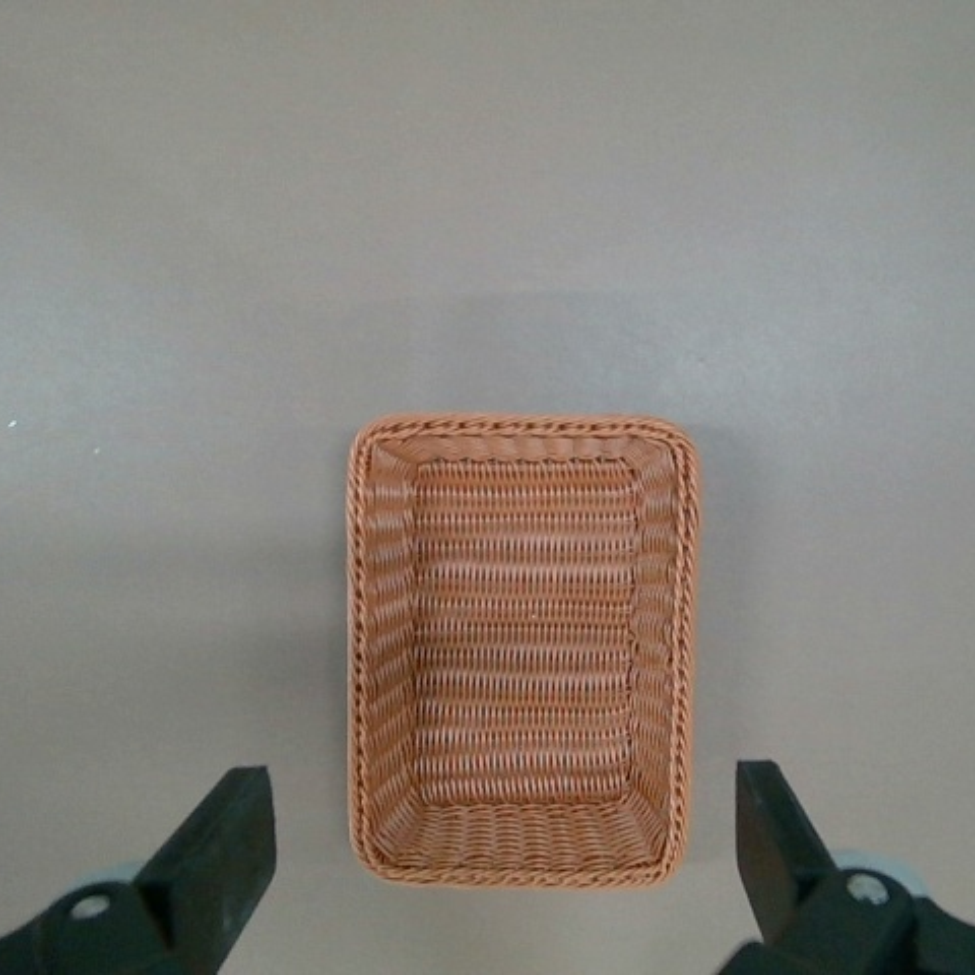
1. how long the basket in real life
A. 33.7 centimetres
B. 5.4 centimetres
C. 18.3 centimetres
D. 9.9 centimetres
A
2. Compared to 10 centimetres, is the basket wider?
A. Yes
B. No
A
